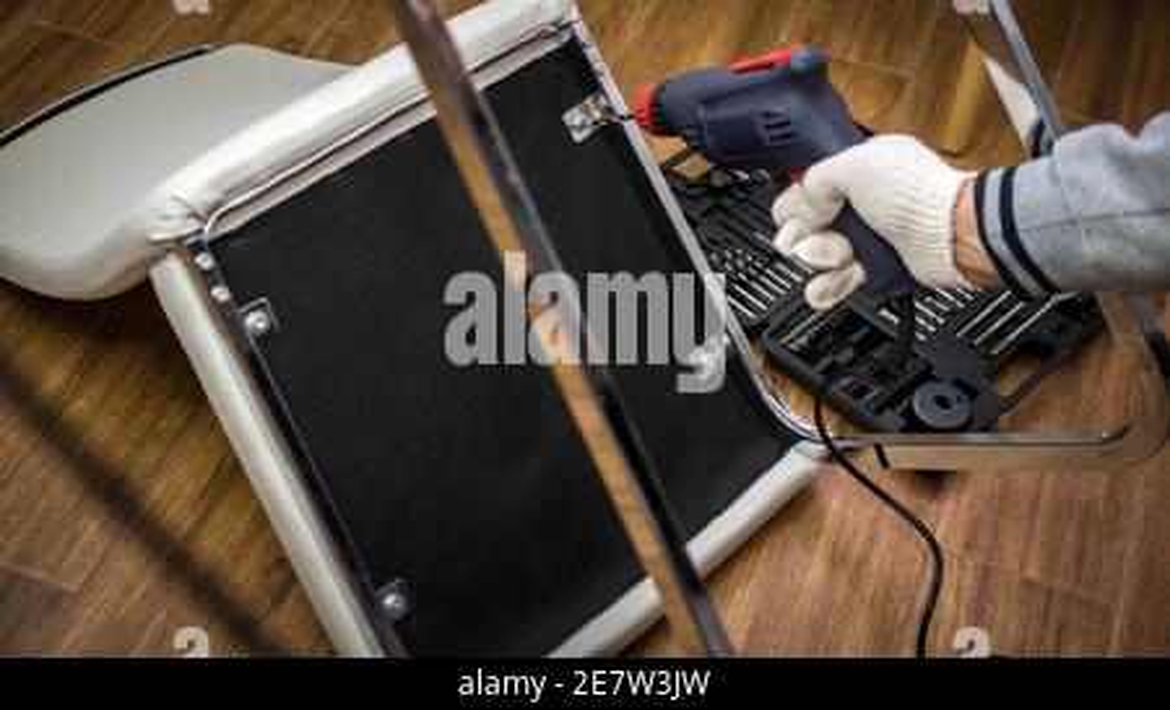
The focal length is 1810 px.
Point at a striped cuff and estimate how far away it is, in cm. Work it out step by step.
Position in the image: (1007, 235)
Edges: (984, 172), (1033, 297)
Apparent size = sqrt((1033 - 984)**2 + (297 - 172)**2) = 134 px
Physical size ~ 8.6 cm
Depth = focal length * physical size / apparent size = 1810 * 8.6 / 134 = 116.2 cm
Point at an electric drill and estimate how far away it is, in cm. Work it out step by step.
Position in the image: (773, 133)
Edges: (695, 71), (913, 282)
Apparent size = sqrt((913 - 695)**2 + (282 - 71)**2) = 303 px
Physical size ~ 21.2 cm
Depth = focal length * physical size / apparent size = 1810 * 21.2 / 303 = 126.6 cm
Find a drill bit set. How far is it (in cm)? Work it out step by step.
Position in the image: (874, 323)
Edges: (672, 188), (1036, 386)
Apparent size = sqrt((1036 - 672)**2 + (386 - 188)**2) = 414 px
Physical size ~ 37.9 cm
Depth = focal length * physical size / apparent size = 1810 * 37.9 / 414 = 165.7 cm
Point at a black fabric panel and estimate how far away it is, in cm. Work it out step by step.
Position in the image: (479, 427)
Edges: (396, 141), (562, 641)
Apparent size = sqrt((562 - 396)**2 + (641 - 141)**2) = 527 px
Physical size ~ 40.6 cm
Depth = focal length * physical size / apparent size = 1810 * 40.6 / 527 = 139.4 cm
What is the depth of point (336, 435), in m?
1.36
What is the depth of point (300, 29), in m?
1.99
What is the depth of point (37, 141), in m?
1.58
